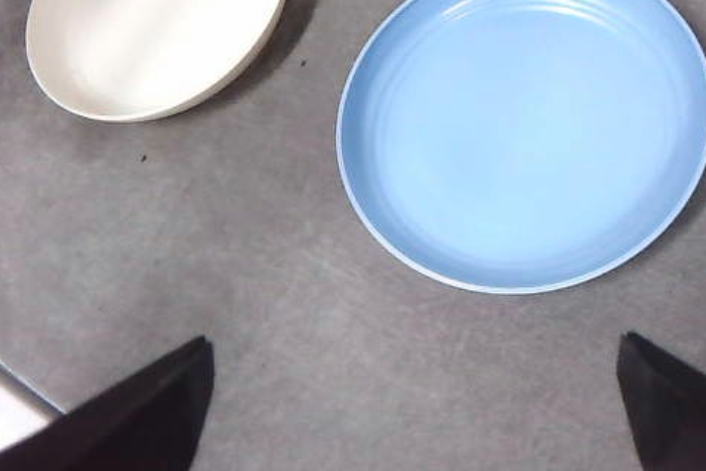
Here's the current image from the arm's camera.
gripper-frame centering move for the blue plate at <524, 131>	right by 2.4 inches; down by 1.2 inches
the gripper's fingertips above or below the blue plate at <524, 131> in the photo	below
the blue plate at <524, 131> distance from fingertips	10.6 inches
